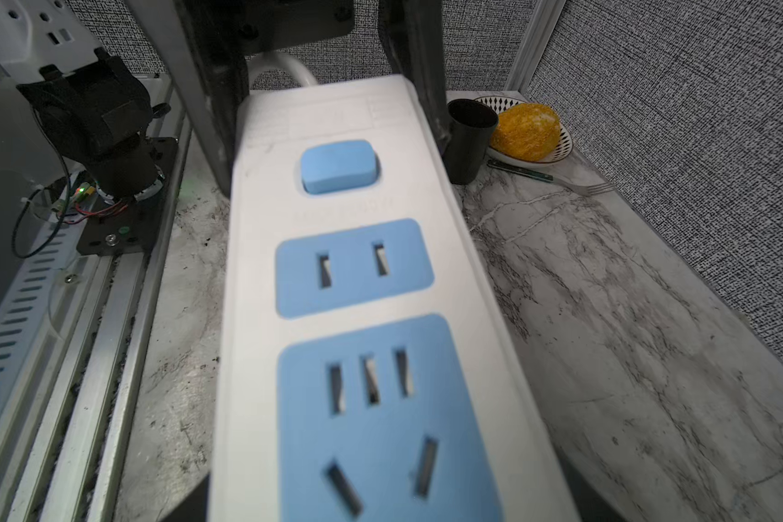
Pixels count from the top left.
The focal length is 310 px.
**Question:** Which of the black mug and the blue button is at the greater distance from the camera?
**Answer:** the black mug

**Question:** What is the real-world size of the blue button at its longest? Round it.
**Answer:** approx. 2cm

